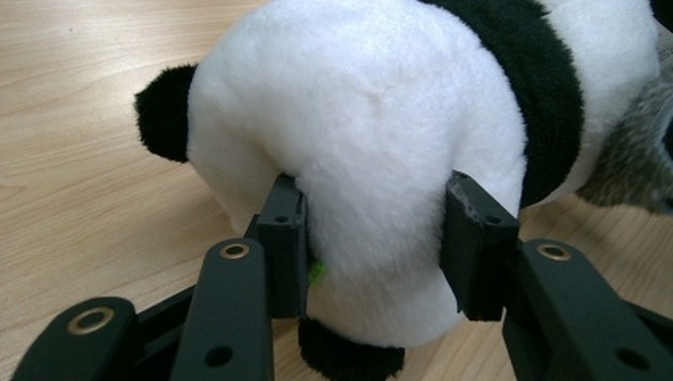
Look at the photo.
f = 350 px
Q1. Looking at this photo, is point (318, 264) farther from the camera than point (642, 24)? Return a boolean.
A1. False

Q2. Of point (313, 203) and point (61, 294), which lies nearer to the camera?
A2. Point (313, 203).

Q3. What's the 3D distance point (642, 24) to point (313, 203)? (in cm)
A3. About 16.7 cm.

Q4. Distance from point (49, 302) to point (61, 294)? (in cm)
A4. About 0.4 cm.

